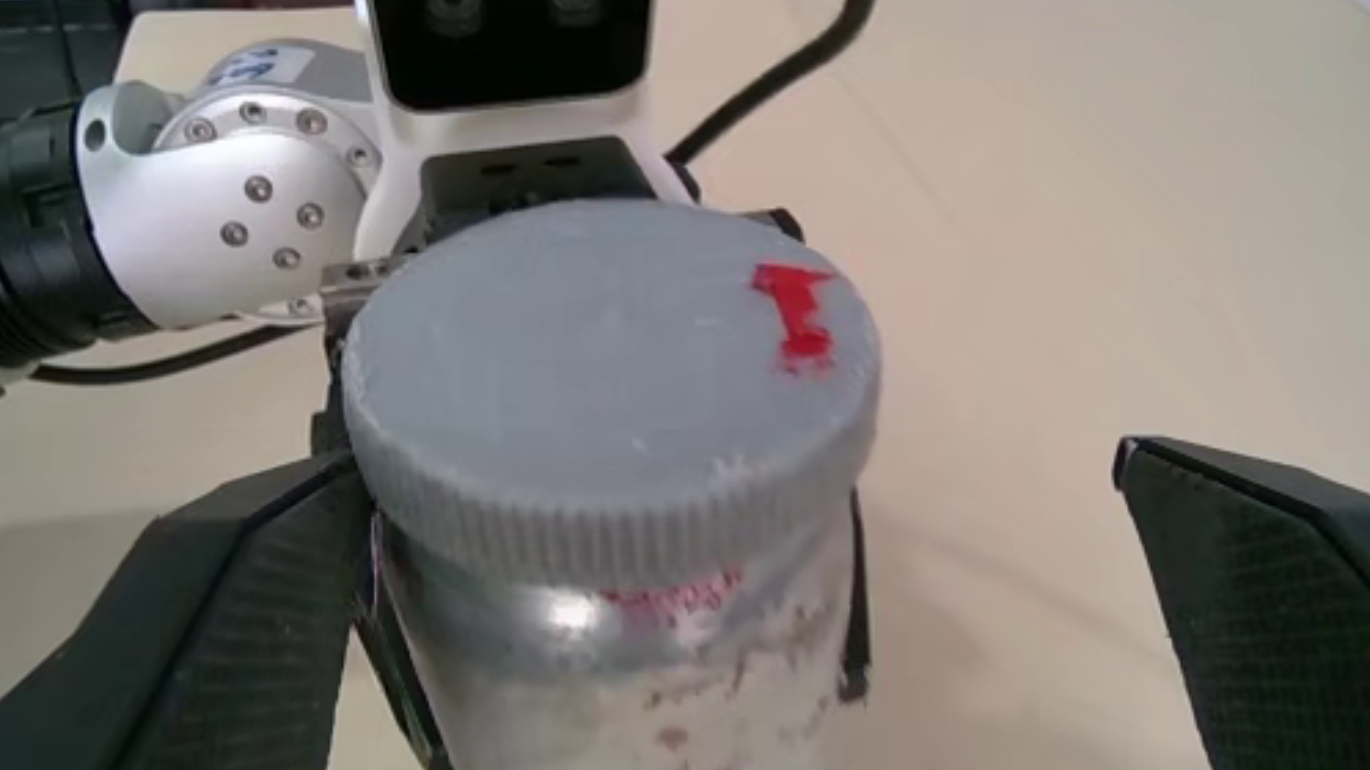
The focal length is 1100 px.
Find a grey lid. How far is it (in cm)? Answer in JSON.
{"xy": [587, 405], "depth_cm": 8.7}
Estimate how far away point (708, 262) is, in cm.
10.4
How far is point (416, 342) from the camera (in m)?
0.095
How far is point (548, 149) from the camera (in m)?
0.172
